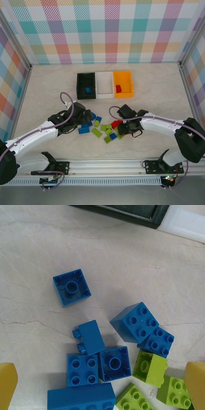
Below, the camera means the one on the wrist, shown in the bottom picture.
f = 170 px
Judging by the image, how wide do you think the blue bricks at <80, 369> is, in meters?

0.032m

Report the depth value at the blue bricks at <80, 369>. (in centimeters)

16.9cm

